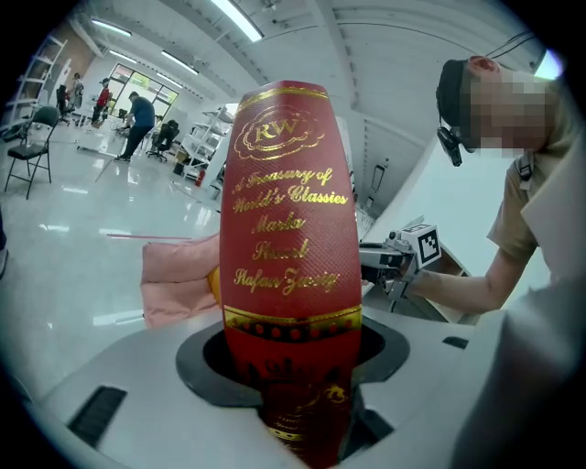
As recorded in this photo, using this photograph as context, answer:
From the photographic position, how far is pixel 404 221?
0.64 meters

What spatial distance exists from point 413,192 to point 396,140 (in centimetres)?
193.5

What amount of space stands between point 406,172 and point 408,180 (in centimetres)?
248.4

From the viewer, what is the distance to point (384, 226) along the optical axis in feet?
2.30

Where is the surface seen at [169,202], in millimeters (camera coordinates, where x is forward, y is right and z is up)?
(2040, -2280, 626)

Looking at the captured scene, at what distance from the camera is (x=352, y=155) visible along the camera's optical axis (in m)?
2.75

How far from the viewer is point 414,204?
0.61 metres

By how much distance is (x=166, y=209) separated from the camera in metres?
1.83

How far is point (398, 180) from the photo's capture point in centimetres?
262.0

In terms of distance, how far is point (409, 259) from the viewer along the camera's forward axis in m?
0.21

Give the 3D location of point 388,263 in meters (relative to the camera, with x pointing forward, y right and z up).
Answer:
(0.219, 0.173, -0.049)

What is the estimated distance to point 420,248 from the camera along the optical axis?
0.20 metres

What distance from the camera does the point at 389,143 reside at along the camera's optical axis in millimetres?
1833

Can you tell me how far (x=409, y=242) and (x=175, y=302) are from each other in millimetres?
863

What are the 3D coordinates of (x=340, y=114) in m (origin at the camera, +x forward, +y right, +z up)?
(1.703, 0.747, 1.936)
